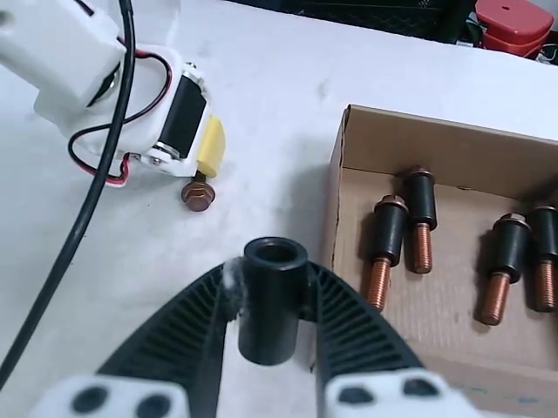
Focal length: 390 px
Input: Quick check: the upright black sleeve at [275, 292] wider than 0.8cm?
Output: Yes.
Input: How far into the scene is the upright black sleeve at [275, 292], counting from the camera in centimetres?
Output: The upright black sleeve at [275, 292] sits 11.5cm from the camera.
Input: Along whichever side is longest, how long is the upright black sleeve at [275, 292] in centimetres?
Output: At its longest, the upright black sleeve at [275, 292] measures roughly 4.1cm.
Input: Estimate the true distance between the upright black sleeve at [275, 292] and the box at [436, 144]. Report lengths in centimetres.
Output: The 3D distance between the upright black sleeve at [275, 292] and the box at [436, 144] comes to 17.4cm.
